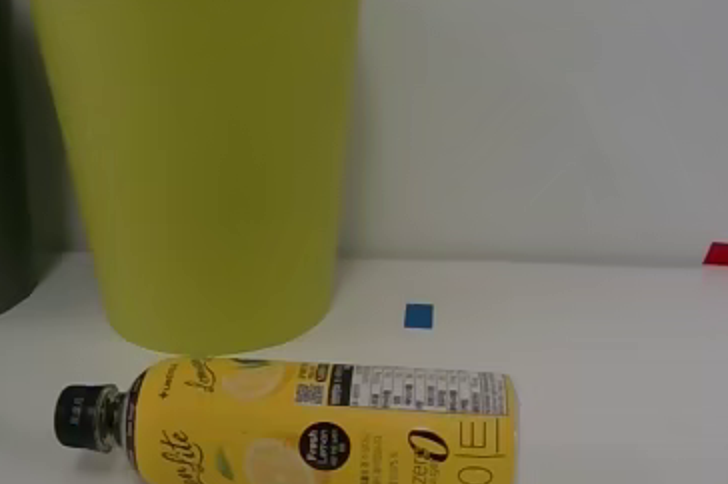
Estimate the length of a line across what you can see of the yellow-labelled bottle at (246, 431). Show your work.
Physical size ≈ 20.2 cm
Edge pixels: (57, 419), (514, 448)
Size in pixels = √((514 - 57)² + (448 - 419)²) = 458 px
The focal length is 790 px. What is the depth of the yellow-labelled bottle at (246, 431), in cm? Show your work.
Depth = focal length · physical size / size in pixels = 790 · 20.2 / 458 = 34.8 cm
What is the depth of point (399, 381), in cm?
33.3
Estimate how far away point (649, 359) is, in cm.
47.6
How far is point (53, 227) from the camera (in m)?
0.648
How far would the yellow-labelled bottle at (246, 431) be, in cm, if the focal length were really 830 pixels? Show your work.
Depth = focal length · physical size / size in pixels = 830 · 20.2 / 458 = 36.6 cm
